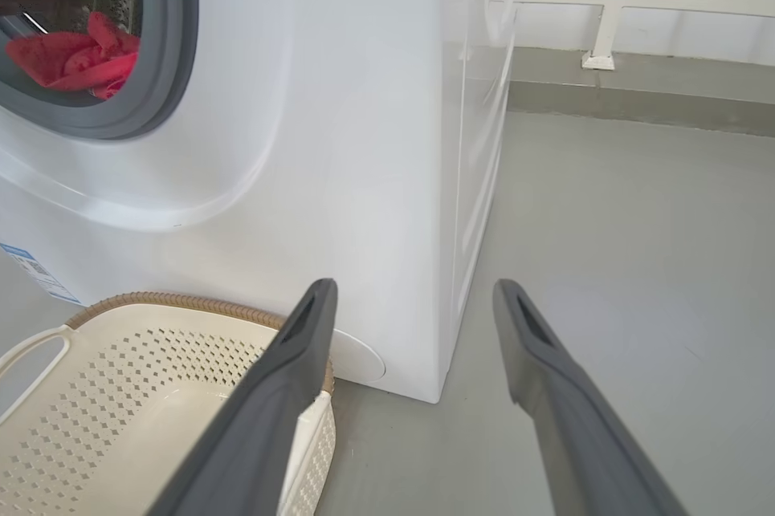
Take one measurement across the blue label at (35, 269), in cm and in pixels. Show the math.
True span ≈ 10.9 cm
Edge pixels: (10, 245), (69, 302)
Span in pixels = √((69 - 10)² + (302 - 245)²) = 82 px
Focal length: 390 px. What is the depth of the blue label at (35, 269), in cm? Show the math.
Distance = focal length × true span / span in pixels = 390 × 10.9 / 82 = 51.8 cm
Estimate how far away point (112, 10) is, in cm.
52.8
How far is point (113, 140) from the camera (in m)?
0.317
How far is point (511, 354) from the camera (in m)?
0.091
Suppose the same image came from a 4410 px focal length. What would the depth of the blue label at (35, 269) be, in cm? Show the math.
Distance = focal length × true span / span in pixels = 4410 × 10.9 / 82 = 586.2 cm
